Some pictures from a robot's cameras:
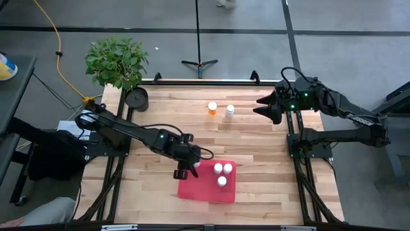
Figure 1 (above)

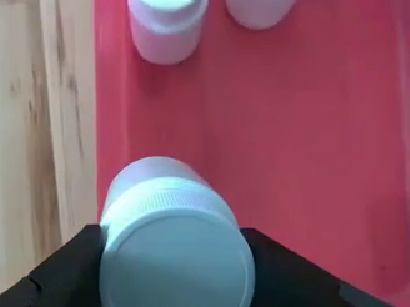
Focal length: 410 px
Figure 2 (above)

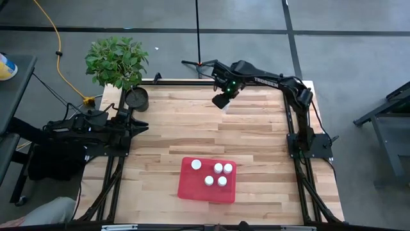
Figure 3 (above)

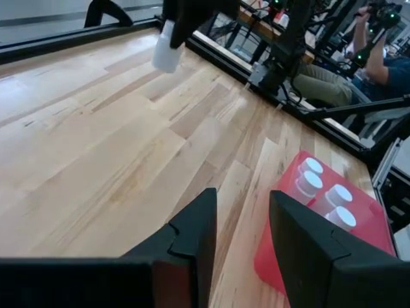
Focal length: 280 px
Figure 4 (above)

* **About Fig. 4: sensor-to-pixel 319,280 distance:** 0.06 metres.
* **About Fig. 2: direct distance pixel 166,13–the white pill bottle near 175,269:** 0.14 metres.
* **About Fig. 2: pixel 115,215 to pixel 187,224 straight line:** 0.02 metres.
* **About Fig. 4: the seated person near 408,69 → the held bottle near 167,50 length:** 2.10 metres.
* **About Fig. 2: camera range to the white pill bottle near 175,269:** 0.08 metres.
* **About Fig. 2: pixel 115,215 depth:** 0.09 metres.
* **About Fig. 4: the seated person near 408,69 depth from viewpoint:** 1.84 metres.
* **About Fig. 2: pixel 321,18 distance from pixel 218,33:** 0.07 metres.
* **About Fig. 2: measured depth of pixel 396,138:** 0.27 metres.
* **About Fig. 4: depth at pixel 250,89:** 0.78 metres.
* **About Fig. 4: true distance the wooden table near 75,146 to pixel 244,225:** 0.25 metres.
